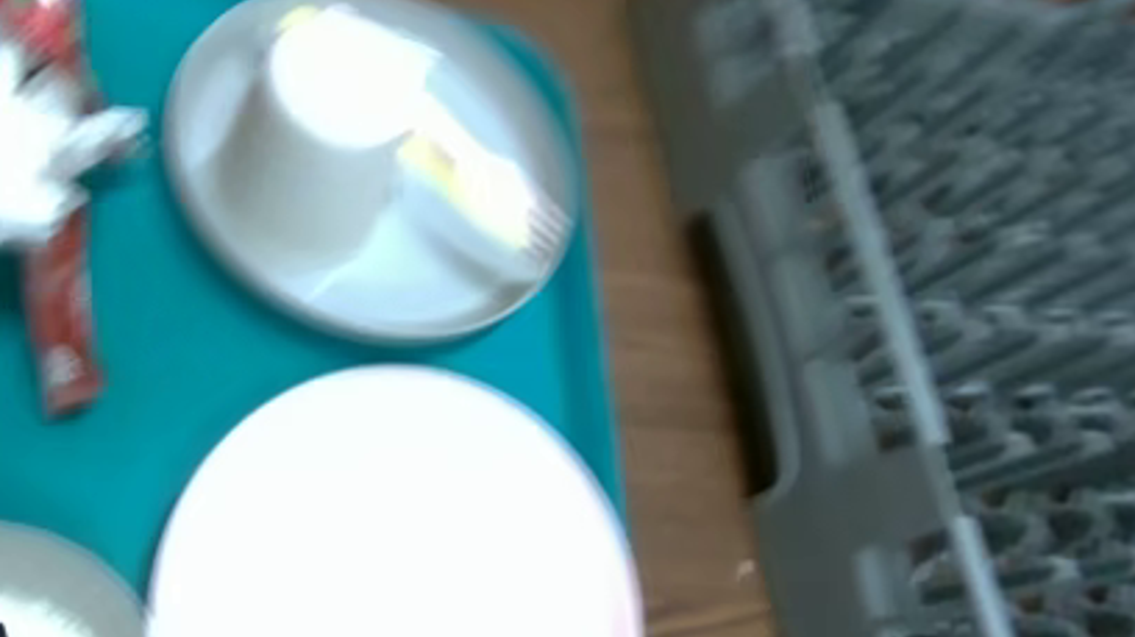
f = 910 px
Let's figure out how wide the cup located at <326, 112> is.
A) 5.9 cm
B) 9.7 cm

A

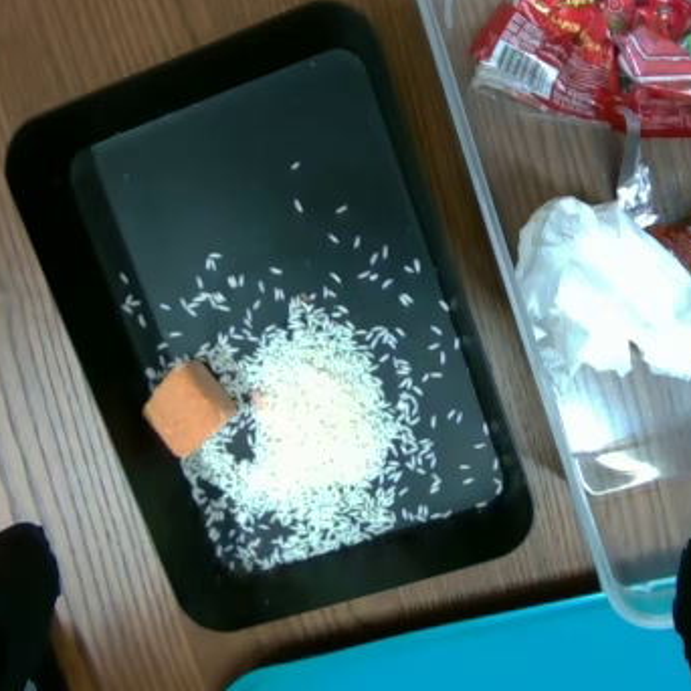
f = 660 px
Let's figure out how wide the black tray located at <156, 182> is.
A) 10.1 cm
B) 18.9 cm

B

